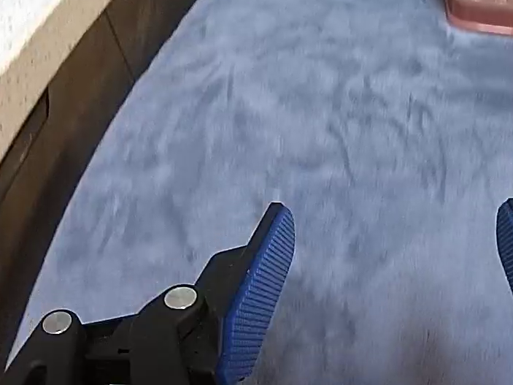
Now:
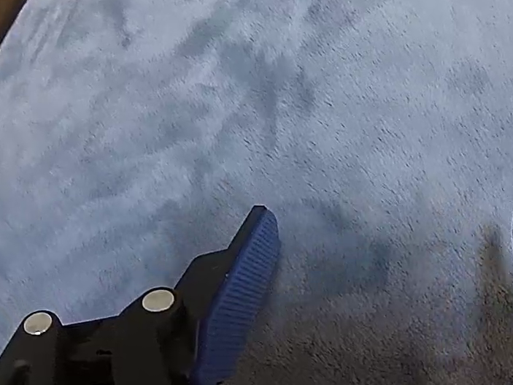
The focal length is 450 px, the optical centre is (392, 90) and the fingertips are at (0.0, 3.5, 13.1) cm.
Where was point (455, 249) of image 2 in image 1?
out of view
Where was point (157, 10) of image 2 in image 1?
[215, 228]
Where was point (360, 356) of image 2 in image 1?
out of view
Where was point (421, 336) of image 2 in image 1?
out of view
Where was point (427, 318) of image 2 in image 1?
out of view
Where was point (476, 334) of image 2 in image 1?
out of view
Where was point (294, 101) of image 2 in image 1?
[340, 331]
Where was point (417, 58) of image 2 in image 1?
[436, 296]
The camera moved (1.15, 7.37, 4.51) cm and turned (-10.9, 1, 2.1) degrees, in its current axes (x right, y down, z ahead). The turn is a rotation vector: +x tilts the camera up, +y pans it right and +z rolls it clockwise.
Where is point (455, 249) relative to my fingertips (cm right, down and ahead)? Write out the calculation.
Same point in image 1: out of view, so can't triangulate
Estimated depth ≈ 13.7 cm
Right of the camera ≈ 2.0 cm
Down from the camera ≈ 5.1 cm
Offset = (right, down, depth) − fingertips = (2.0, 5.1, 13.7) − (0.0, 3.5, 13.1) = (2.0, 1.6, 0.6) cm
Is that point where the fingertips would close? maybe
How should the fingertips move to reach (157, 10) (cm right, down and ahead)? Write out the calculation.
Same point in image 1: (215, 228)
Lens distortion: too large to triangulate
Estimated depth ≈ 18.9 cm
Right of the camera ≈ -11.0 cm
Down from the camera ≈ -3.8 cm
Offset = (right, down, depth) − fingertips = (-11.0, -3.8, 18.9) − (0.0, 3.5, 13.1) = (-11.0, -7.3, 5.8) cm
Is that point where the fingertips would close? no
